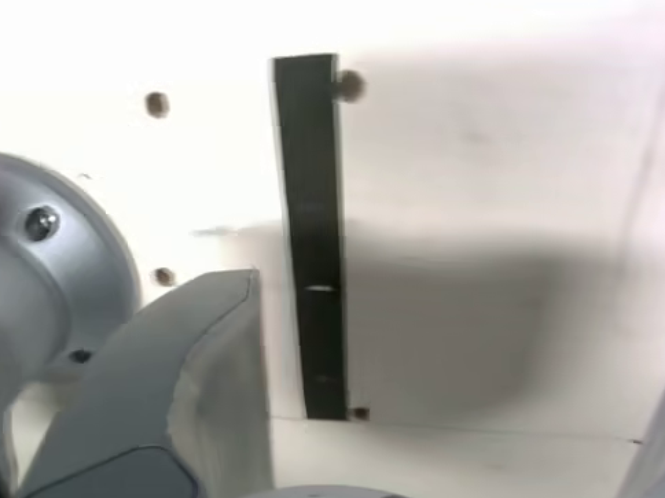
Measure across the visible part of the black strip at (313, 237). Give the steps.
Actual size ~ 2.0 cm
Opposite edges: (287, 239), (342, 236)
Size in pixels = sqrt((342 - 287)**2 + (239 - 236)**2) = 55 px
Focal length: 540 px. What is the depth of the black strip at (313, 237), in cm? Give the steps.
Depth = focal length * actual size / size in pixels = 540 * 2.0 / 55 = 19.6 cm
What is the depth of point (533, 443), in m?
0.227
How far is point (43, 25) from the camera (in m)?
0.172
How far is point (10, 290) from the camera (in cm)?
18.4
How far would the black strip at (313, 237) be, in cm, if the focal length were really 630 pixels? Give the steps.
Depth = focal length * actual size / size in pixels = 630 * 2.0 / 55 = 22.9 cm
